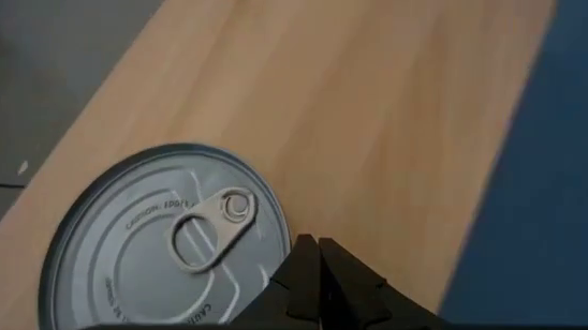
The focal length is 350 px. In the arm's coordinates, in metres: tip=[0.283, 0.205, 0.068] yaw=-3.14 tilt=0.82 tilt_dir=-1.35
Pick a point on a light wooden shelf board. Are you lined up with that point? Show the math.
Light wooden shelf board: pixel (376, 107)
Where the gripper would land if lowered straight down: (332, 272)
Offset right in the image ≈ 0.023 m
Offset up in the image ≈ 0.069 m
Image right, in the arm's axes = (cos(yaw), sin(yaw)) = (cos(-3.14), sin(-3.14)) = (-1.000, -0.002)
Image up, in the arm's axes = (-sin(yaw), cos(yaw)) = (0.002, -1.000)
Move = offset right * image right + offset up * image up = 0.023 * (-1.000, -0.002) + 0.069 * (0.002, -1.000) = (-0.023, -0.069) m
Goal = tip + move = (0.283, 0.205) + (-0.023, -0.069) = (0.260, 0.136) m
Distance to move = sqrt((-0.023)^2 + (-0.069)^2) = 0.073 m
Lined up (within 0.02 m)? 0.073 >= 0.02, so no
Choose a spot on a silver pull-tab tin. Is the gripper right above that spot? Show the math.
Silver pull-tab tin: pixel (141, 246)
Where the gripper would land if lowered straight down: (332, 272)
Offset right in the image ≈ -0.066 m
Offset up in the image ≈ 0.007 m
Image right, in the arm's axes = (cos(yaw), sin(yaw)) = (cos(-3.14), sin(-3.14)) = (-1.000, -0.002)
Image up, in the arm's axes = (-sin(yaw), cos(yaw)) = (0.002, -1.000)
Move = offset right * image right + offset up * image up = -0.066 * (-1.000, -0.002) + 0.007 * (0.002, -1.000) = (0.066, -0.007) m
Goal = tip + move = (0.283, 0.205) + (0.066, -0.007) = (0.349, 0.198) m
Distance to move = sqrt(0.066^2 + (-0.007)^2) = 0.066 m
Lined up (within 0.02 m)? 0.066 >= 0.02, so no
